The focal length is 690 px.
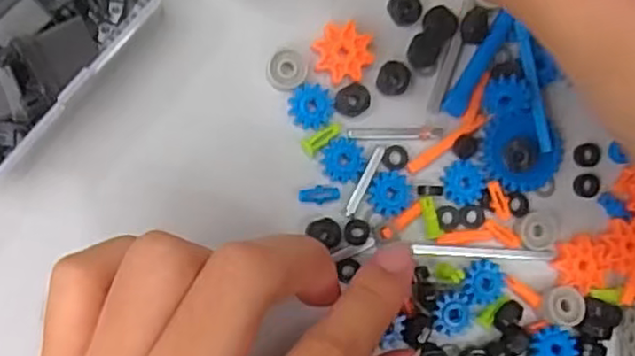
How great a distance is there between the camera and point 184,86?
20.4 centimetres

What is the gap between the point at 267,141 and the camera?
20.9cm

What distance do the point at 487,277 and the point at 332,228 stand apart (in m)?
0.052

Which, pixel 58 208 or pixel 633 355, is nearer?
pixel 58 208

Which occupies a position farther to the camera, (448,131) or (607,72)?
(448,131)

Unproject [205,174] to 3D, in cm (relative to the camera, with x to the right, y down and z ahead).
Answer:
(-3.4, -0.1, 20.5)

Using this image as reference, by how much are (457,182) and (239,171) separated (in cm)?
6.9

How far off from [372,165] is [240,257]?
7.2cm

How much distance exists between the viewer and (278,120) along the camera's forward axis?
20.9cm

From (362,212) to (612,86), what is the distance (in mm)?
99

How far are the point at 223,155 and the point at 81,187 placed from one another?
0.042 meters

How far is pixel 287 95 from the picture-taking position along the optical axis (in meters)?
0.208

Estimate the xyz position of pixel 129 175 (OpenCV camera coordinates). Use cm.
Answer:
(-5.5, -0.1, 20.0)

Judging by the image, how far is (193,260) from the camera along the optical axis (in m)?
0.151

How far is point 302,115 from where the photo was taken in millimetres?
208

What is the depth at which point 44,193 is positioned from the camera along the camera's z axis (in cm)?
19.6

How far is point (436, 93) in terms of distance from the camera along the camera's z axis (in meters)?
0.219

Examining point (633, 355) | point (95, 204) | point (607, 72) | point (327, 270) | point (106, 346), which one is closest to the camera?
point (607, 72)

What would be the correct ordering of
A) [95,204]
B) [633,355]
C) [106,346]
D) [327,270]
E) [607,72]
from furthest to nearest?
[633,355] → [95,204] → [327,270] → [106,346] → [607,72]

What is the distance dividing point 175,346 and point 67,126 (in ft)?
0.273

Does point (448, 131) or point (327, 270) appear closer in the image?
point (327, 270)

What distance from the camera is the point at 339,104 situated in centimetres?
21.1

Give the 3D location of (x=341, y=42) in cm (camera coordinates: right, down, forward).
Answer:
(0.7, -4.1, 20.8)
